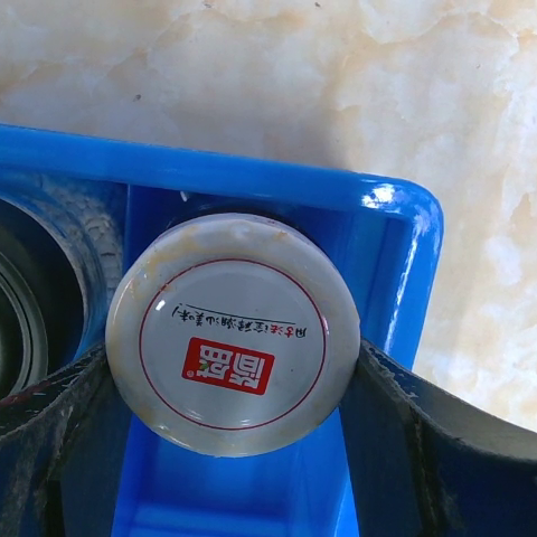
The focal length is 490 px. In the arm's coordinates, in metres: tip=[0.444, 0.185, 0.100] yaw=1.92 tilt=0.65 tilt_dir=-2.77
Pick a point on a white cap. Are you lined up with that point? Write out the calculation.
White cap: at (233, 323)
Going straight down, the gripper lands at: (239, 338)
Error right in the picture ≈ -0.001 m
Error up in the picture ≈ 0.016 m
Picture right, in the arm's axes = (cos(yaw), sin(yaw)) = (cos(1.92), sin(1.92)) = (-0.342, 0.940)
Picture up, in the arm's axes = (-sin(yaw), cos(yaw)) = (-0.940, -0.342)
Move = error right × picture right + error up × picture up = -0.001 × (-0.342, 0.940) + 0.016 × (-0.940, -0.342) = (-0.015, -0.006) m
New position = tip + move = (0.444, 0.185) + (-0.015, -0.006) = (0.429, 0.179) m
Length of the move = √((-0.015)² + (-0.006)²) = 0.016 m
Lined up (within 0.02 m)? 0.016 < 0.02, so yes
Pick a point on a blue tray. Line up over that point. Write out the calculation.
Blue tray: at (270, 495)
Going straight down, the gripper lands at: (239, 338)
Error right in the picture ≈ 0.014 m
Error up in the picture ≈ -0.118 m
Picture right, in the arm's axes = (cos(yaw), sin(yaw)) = (cos(1.92), sin(1.92)) = (-0.342, 0.940)
Picture up, in the arm's axes = (-sin(yaw), cos(yaw)) = (-0.940, -0.342)
Move = error right × picture right + error up × picture up = 0.014 × (-0.342, 0.940) + (-0.118) × (-0.940, -0.342) = (0.106, 0.054) m
New position = tip + move = (0.444, 0.185) + (0.106, 0.054) = (0.550, 0.239) m
Length of the move = √(0.106² + 0.054²) = 0.119 m
Already lined up (within 0.02 m)? 0.119 ≥ 0.02, so no
